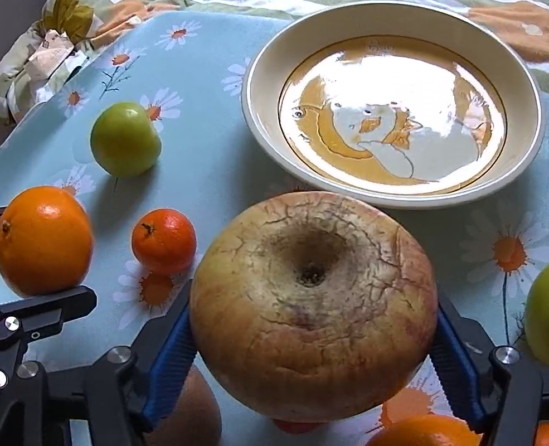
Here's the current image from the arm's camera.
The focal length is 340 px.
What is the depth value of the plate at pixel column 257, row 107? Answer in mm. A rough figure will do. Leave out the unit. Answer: 204
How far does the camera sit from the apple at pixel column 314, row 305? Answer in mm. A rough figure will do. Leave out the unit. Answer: 76
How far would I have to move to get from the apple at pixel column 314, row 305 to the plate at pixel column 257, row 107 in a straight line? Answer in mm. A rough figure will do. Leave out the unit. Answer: 158
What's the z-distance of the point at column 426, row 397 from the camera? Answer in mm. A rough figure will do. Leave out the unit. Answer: 137
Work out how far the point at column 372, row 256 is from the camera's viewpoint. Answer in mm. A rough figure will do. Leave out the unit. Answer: 83
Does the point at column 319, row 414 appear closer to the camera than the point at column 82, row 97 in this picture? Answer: Yes.
